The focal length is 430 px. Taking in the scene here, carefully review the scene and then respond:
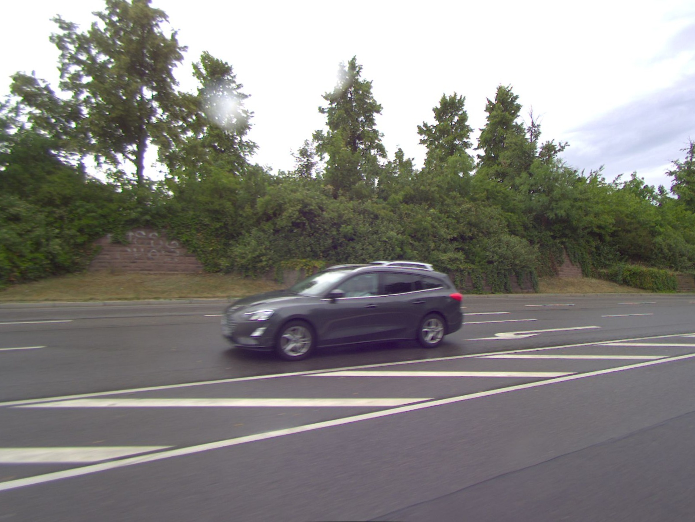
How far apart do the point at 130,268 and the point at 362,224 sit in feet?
32.0

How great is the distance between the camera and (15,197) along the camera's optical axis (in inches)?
630

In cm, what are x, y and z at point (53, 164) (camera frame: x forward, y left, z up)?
(1827, 1229, 387)

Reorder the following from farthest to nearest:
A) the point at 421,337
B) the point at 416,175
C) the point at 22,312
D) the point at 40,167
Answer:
the point at 416,175, the point at 40,167, the point at 22,312, the point at 421,337

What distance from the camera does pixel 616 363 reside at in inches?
260

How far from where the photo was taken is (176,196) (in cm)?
2034

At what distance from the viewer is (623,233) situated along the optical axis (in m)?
29.1

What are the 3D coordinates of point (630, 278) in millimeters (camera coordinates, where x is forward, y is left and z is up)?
(27629, -18617, -1117)

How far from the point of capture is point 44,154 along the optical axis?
17.6 metres

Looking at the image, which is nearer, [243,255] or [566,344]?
[566,344]

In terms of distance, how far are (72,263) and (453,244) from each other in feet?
54.4

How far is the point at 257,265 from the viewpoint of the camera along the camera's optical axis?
60.7ft

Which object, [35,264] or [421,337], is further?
[35,264]

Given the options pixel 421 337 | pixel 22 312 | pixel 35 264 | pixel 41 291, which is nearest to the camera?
pixel 421 337

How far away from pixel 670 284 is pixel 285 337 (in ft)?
103

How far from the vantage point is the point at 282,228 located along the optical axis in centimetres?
1891

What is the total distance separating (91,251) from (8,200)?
311cm

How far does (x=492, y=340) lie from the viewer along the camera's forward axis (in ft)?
28.0

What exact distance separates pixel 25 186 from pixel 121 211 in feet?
10.8

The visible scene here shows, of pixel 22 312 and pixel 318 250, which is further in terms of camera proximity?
pixel 318 250

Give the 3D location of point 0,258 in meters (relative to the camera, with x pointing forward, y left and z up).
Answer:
(14.72, 11.65, 0.09)

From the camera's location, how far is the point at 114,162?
21.2m

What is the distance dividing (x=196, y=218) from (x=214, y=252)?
164cm
